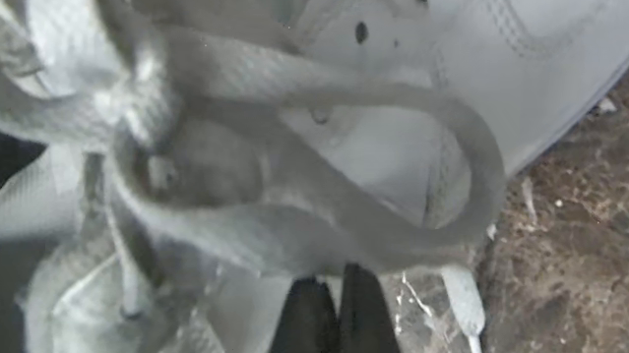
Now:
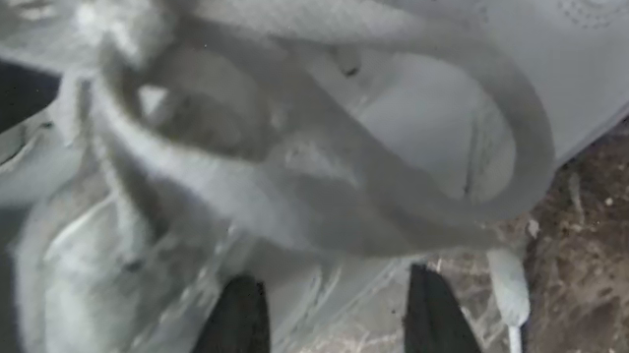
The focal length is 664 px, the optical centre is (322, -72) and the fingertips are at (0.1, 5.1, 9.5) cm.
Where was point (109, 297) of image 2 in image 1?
[113, 343]
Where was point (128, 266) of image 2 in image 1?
[130, 316]
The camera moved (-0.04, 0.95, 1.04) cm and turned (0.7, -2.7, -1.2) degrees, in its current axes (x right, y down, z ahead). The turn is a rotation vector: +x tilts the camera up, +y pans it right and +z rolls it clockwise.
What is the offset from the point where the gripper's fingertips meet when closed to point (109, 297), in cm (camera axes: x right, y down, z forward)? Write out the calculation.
Match in image 1: (113, 343)
Lens distortion: small, but non-square pixels can throw off triangulation
Estimated depth ~ 8.4 cm
Right of the camera ~ -2.7 cm
Down from the camera ~ 4.4 cm
Offset = (right, down, depth) - fingertips = (-2.7, 4.4, 8.4) - (0.1, 5.1, 9.5) = (-2.8, -0.7, -1.1) cm
Between the fingers? maybe
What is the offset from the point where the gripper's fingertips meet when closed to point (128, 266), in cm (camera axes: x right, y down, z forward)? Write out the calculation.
Match in image 1: (130, 316)
Lens distortion: small, but non-square pixels can throw off triangulation
Estimated depth ~ 8.4 cm
Right of the camera ~ -2.5 cm
Down from the camera ~ 4.0 cm
Offset = (right, down, depth) - fingertips = (-2.5, 4.0, 8.4) - (0.1, 5.1, 9.5) = (-2.6, -1.1, -1.1) cm
Between the fingers? maybe
